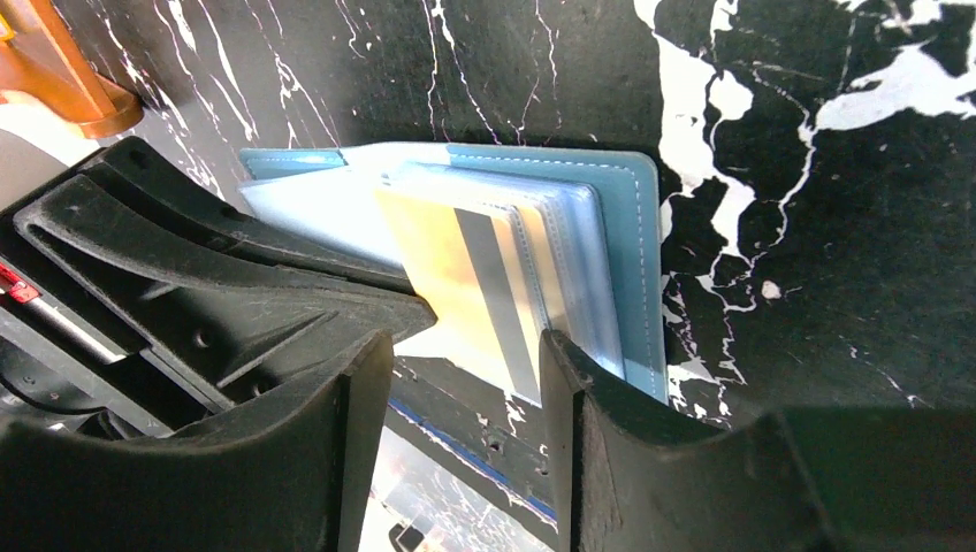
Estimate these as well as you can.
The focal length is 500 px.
1. For alignment with the blue card holder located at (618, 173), what lateral step should the arm take (mm)? Answer in JSON. Positive means left.
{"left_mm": -37}
2. how far do the fingers have to go forward to get to the blue card holder
I need it in mm. Answer in JSON.
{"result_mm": 7}
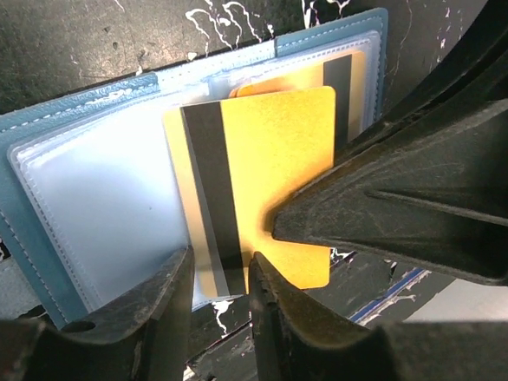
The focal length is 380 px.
3. For alignment with the yellow-orange card located at (252, 142), what lateral step should the arm take (mm)? Answer in JSON. Count left as positive.
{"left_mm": -12}
4. how far do the fingers have to go forward to get to the yellow-orange card located at (252, 142)
I need it in mm. Answer in JSON.
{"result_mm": 19}
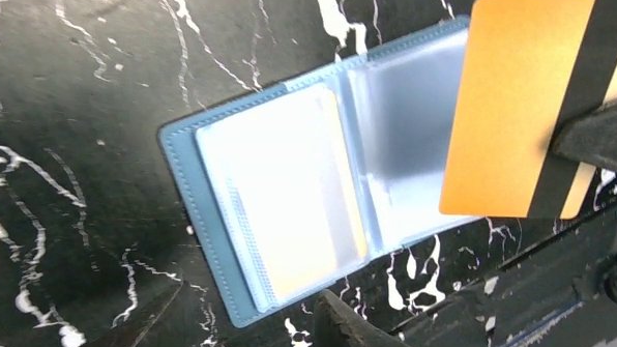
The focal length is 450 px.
5. For alignment with the tan credit card, what lateral step should the arm take (mm)? Answer in JSON. Count left as positive.
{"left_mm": -100}
6. how far do the fingers have to go forward to get to the tan credit card
I need it in mm. Answer in JSON.
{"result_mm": 59}
